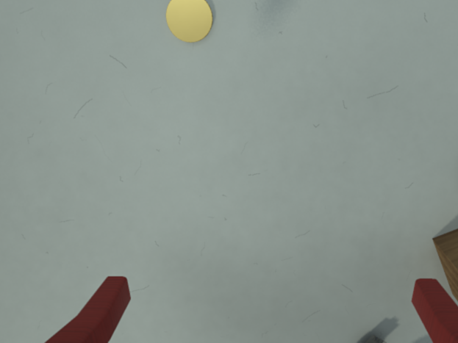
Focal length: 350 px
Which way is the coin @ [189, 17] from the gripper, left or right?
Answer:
left
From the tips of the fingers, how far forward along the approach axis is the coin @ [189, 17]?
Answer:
approx. 0.075m
